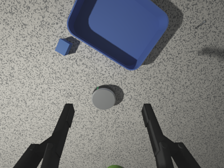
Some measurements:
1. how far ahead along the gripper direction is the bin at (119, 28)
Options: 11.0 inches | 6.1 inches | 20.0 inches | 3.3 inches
11.0 inches
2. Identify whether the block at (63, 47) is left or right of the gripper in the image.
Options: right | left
left
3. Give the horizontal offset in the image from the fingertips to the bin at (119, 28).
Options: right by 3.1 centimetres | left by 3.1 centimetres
right by 3.1 centimetres
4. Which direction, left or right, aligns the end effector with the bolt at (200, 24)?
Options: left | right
right
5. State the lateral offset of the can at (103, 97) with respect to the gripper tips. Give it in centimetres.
Left by 2.0 centimetres
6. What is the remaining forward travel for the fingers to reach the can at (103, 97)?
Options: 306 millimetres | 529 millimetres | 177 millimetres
177 millimetres
